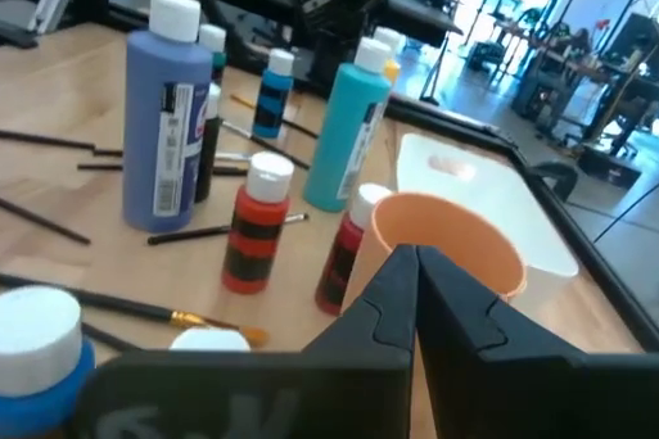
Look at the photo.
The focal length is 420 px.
Determine whether the gripper is lined up with the white cap at 28,320 to a tolerance of 2 inches.

no

What move do the gripper fingers need, in their own frame, to reach the purple-blue paint bottle at 168,62 in inches?

left: 5.4 inches, up: 2.1 inches, forward: 6.6 inches

right shift needed to reach the red bottle at 262,200?

no

What's the tool-frame vertical offset between the gripper's line and the teal bottle at 360,94 in inches?

up: 0.9 inches

What direction, left or right, puts the gripper in line with the teal bottle at 360,94?

left

How far does the arm still need to advance before the fingertips are even with the red bottle at 262,200 in inches?

roughly 5.8 inches

Robot self-check: advance 7 inches in gripper direction; still short of the teal bottle at 360,94?

yes

